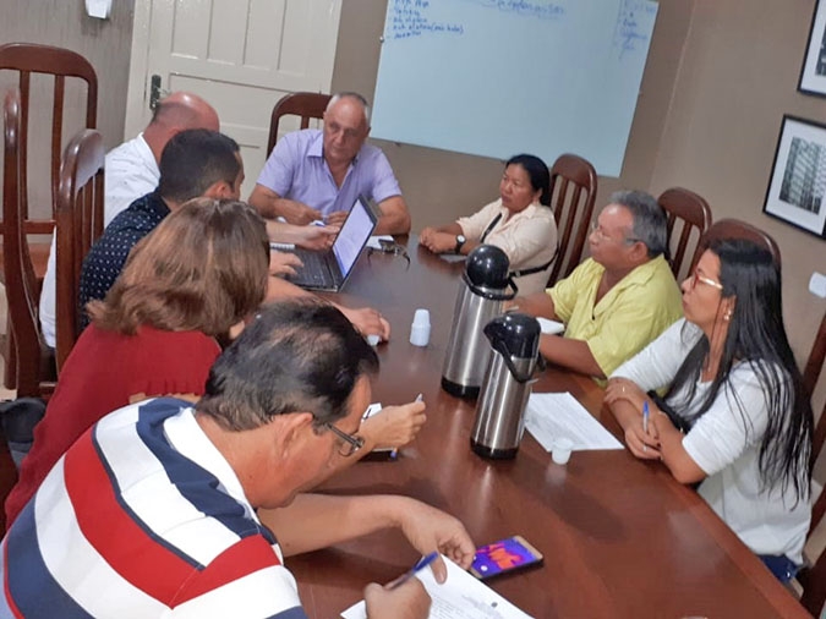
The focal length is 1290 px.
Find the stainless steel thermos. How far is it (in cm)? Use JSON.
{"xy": [475, 318], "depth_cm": 298.1}
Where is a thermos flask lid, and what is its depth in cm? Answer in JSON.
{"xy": [514, 334], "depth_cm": 268.4}
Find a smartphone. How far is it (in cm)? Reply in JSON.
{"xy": [504, 558], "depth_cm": 243.8}
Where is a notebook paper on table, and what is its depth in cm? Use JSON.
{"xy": [565, 423], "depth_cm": 299.2}
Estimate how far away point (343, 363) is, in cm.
213.1
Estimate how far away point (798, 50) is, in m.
4.940
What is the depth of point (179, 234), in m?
2.687
